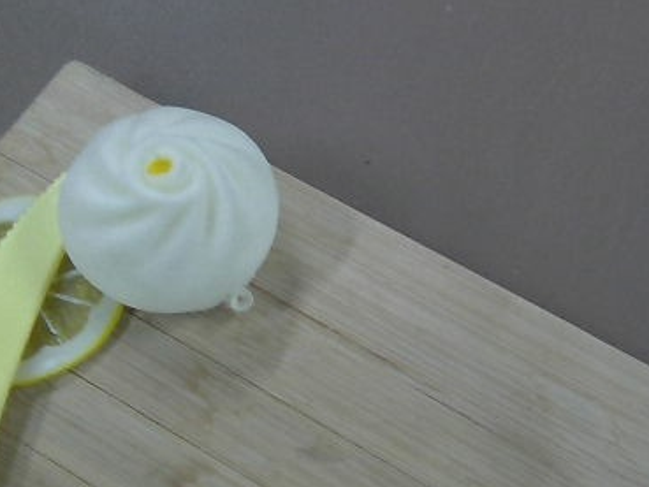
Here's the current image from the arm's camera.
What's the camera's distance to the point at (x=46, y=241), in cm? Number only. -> 24.2
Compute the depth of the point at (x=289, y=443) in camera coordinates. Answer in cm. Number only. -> 22.4
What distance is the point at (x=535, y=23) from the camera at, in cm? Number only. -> 29.8
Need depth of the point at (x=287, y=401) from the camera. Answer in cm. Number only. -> 22.9
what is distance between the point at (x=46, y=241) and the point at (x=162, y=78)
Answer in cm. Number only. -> 7.9
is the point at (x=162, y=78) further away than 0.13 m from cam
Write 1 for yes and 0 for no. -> 1
